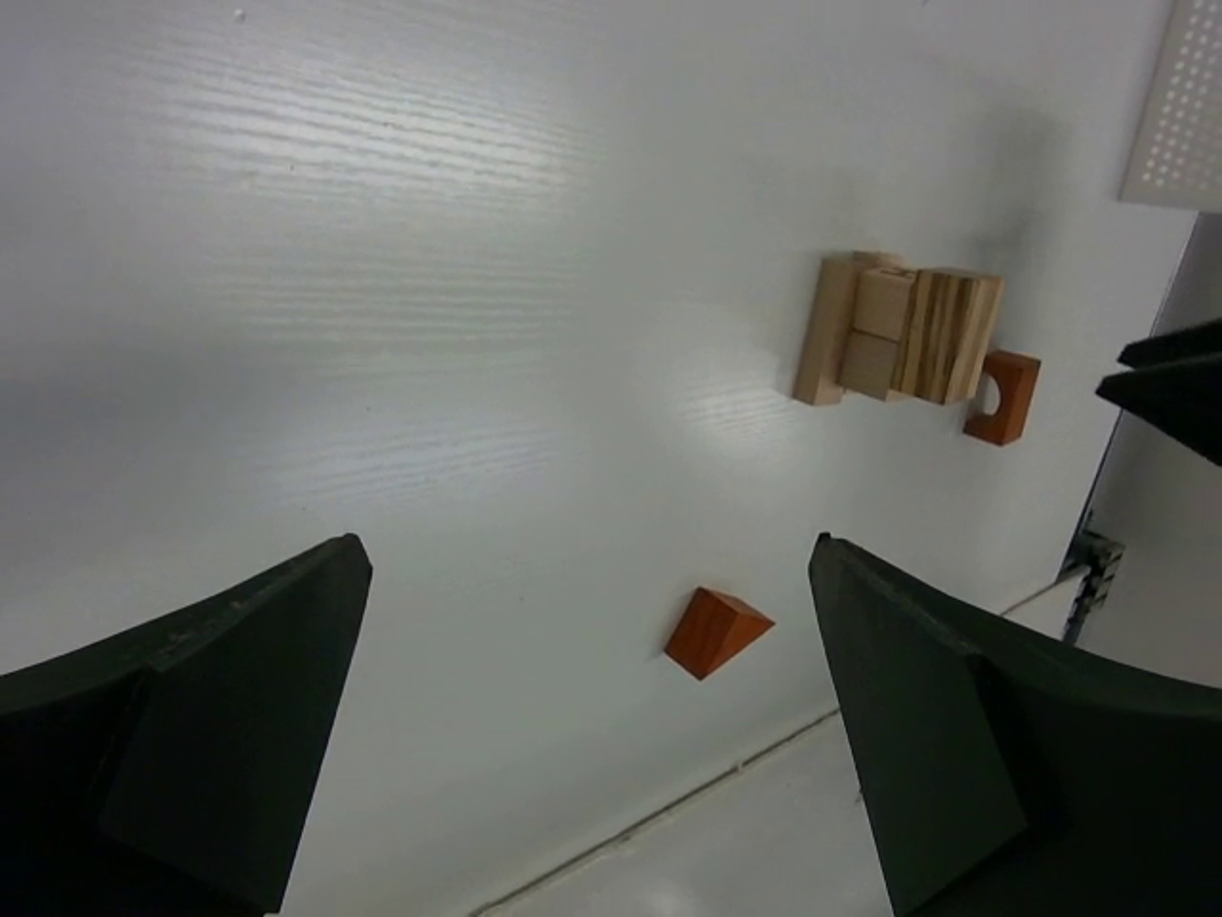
Operator: Quick check: width of the reddish-brown block seen at [718, 625]? (Unit: cm) Digits only.
Robot: 3.5
Operator: What depth does the camera see the reddish-brown block seen at [718, 625] at? (Unit: cm) Digits only.
Robot: 39.3
